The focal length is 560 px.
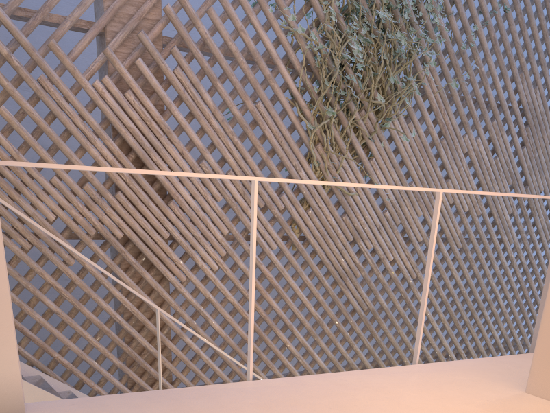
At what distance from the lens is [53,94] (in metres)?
2.54

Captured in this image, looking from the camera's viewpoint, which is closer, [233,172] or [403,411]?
[403,411]

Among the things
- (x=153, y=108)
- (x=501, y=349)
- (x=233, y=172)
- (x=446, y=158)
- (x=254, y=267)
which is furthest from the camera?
(x=501, y=349)

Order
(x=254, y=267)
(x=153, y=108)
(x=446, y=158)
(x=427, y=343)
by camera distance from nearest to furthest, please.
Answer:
(x=254, y=267) < (x=153, y=108) < (x=446, y=158) < (x=427, y=343)

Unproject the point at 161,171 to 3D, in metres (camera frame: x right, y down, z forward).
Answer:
(-0.25, -0.07, 1.36)

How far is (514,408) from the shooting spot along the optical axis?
4.23 ft

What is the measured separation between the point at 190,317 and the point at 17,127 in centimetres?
108

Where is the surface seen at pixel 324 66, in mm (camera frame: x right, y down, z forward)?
(230, -600, 3204)

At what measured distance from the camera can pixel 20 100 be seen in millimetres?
2465

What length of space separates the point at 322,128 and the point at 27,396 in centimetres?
203

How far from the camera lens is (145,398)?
1259 mm

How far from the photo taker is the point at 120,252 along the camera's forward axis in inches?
105

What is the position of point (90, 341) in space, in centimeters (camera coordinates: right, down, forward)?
(-84, 56, 255)

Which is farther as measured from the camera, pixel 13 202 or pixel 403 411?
pixel 13 202

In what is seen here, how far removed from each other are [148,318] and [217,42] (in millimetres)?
2309

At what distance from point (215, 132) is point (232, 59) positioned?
0.39 m

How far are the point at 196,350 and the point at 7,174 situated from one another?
111cm

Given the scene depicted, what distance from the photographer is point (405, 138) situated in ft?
10.9

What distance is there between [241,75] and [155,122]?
187 centimetres

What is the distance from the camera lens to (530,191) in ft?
14.0

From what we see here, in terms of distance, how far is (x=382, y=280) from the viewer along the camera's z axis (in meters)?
3.54

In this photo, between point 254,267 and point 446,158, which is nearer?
point 254,267

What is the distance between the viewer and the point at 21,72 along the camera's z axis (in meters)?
2.48
